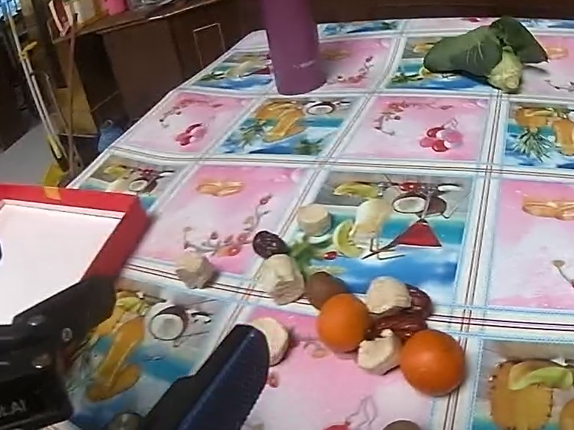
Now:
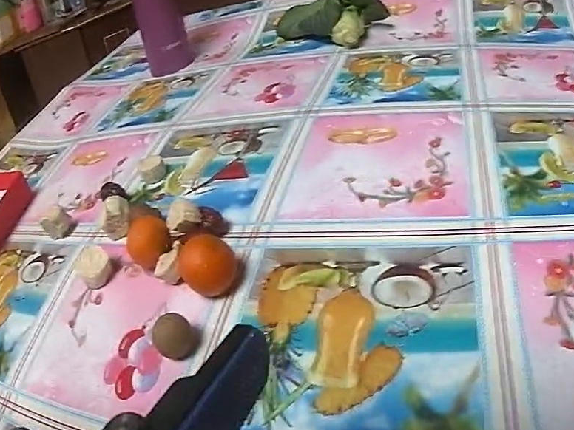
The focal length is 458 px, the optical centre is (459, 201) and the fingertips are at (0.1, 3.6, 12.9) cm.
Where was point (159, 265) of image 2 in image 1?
[363, 353]
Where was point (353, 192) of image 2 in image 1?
[566, 278]
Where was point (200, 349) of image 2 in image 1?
out of view
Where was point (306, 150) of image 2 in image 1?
[501, 220]
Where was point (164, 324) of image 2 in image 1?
out of view
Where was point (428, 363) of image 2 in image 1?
out of view
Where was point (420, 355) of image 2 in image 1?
out of view
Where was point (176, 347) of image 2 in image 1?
out of view
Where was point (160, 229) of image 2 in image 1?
[358, 310]
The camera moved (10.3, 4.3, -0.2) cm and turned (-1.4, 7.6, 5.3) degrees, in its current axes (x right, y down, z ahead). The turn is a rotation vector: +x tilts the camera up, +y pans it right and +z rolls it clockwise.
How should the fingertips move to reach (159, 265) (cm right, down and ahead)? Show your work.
Same point in image 1: (363, 353)
Lens distortion: too large to triangulate
Estimated depth ≈ 22.3 cm
Right of the camera ≈ -17.5 cm
Down from the camera ≈ 3.7 cm
Offset = (right, down, depth) − fingertips = (-17.5, 3.7, 22.3) − (0.1, 3.6, 12.9) = (-17.6, 0.1, 9.4) cm
Is that point where the fingertips would close? no
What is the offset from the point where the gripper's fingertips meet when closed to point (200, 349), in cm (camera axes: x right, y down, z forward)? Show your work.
Same point in image 1: out of view, so can't triangulate
Estimated depth ≈ 19.7 cm
Right of the camera ≈ -13.2 cm
Down from the camera ≈ 7.5 cm
Offset = (right, down, depth) − fingertips = (-13.2, 7.5, 19.7) − (0.1, 3.6, 12.9) = (-13.3, 3.9, 6.8) cm
Is that point where the fingertips would close? no
